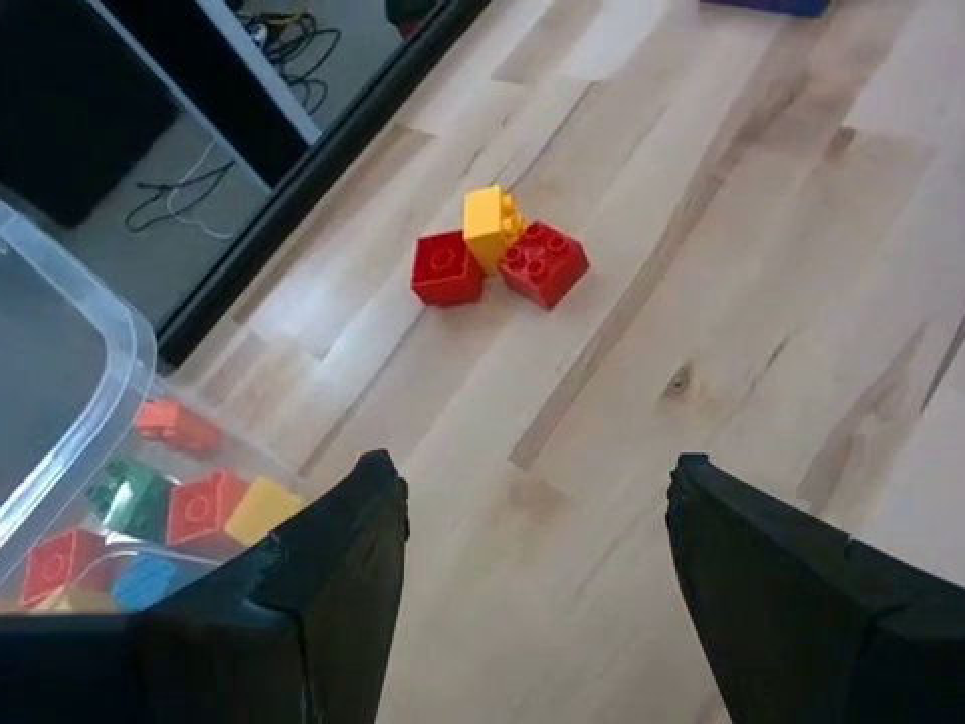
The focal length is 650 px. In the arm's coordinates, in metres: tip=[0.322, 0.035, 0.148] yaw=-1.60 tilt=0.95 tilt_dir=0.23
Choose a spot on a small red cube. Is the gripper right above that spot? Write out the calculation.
Small red cube: at (445, 268)
Going straight down, the gripper lands at: (656, 639)
Offset right in the image ≈ -0.079 m
Offset up in the image ≈ 0.179 m
Image right, in the arm's axes = (cos(yaw), sin(yaw)) = (cos(-1.60), sin(-1.60)) = (-0.029, -1.000)
Image up, in the arm's axes = (-sin(yaw), cos(yaw)) = (1.000, -0.029)
Move = offset right × image right + offset up × image up = -0.079 × (-0.029, -1.000) + 0.179 × (1.000, -0.029) = (0.181, 0.074) m
Target = tip + move = (0.322, 0.035) + (0.181, 0.074) = (0.503, 0.109) m
Distance to move = √(0.181² + 0.074²) = 0.196 m
Lined up (within 0.02 m)? 0.196 ≥ 0.02, so no
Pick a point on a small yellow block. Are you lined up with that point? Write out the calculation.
Small yellow block: at (495, 222)
Going straight down, the gripper lands at: (656, 639)
Offset right in the image ≈ -0.048 m
Offset up in the image ≈ 0.191 m
Image right, in the arm's axes = (cos(yaw), sin(yaw)) = (cos(-1.60), sin(-1.60)) = (-0.029, -1.000)
Image up, in the arm's axes = (-sin(yaw), cos(yaw)) = (1.000, -0.029)
Move = offset right × image right + offset up × image up = -0.048 × (-0.029, -1.000) + 0.191 × (1.000, -0.029) = (0.192, 0.042) m
Target = tip + move = (0.322, 0.035) + (0.192, 0.042) = (0.514, 0.077) m
Distance to move = √(0.192² + 0.042²) = 0.197 m
Lined up (within 0.02 m)? 0.197 ≥ 0.02, so no
